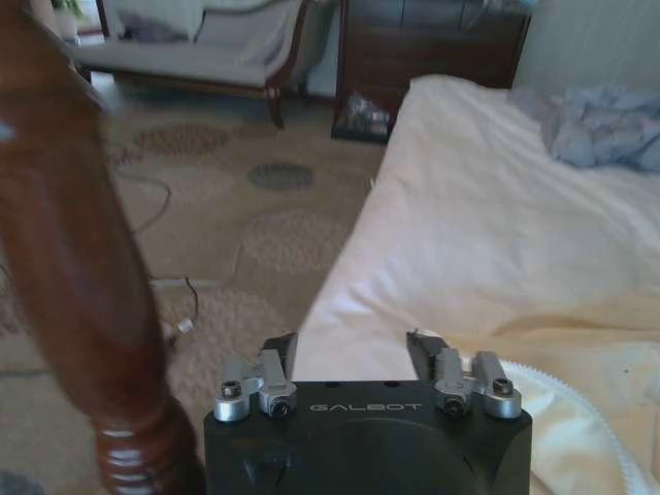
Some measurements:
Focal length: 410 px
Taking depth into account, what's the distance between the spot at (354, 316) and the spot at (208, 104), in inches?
124.9
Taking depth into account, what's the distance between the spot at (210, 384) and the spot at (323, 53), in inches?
110.3
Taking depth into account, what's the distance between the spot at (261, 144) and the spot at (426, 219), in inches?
84.3
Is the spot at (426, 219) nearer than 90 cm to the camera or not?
yes
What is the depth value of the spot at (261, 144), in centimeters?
252.8
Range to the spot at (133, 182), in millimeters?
1993
